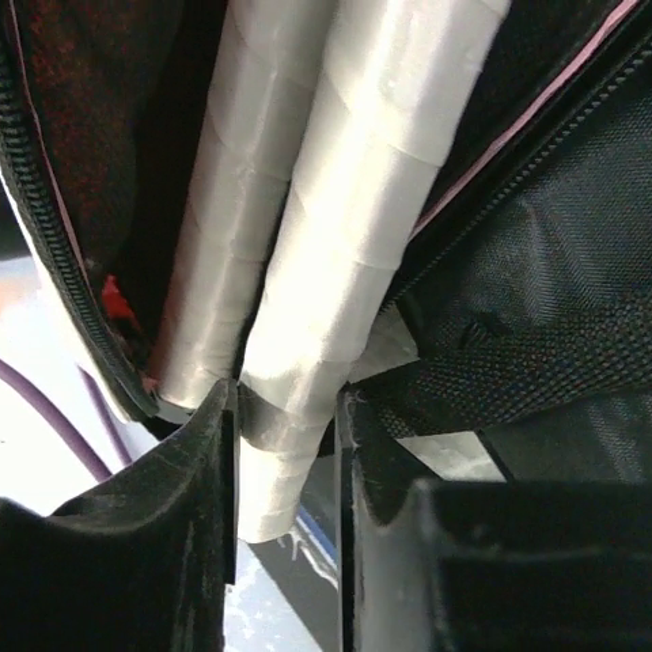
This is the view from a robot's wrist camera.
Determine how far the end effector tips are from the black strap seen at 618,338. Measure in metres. 0.076 meters
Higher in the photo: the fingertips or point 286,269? point 286,269
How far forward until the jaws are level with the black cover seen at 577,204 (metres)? 0.007 meters
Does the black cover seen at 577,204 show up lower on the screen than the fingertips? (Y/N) N
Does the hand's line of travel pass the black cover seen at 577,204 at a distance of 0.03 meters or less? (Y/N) N
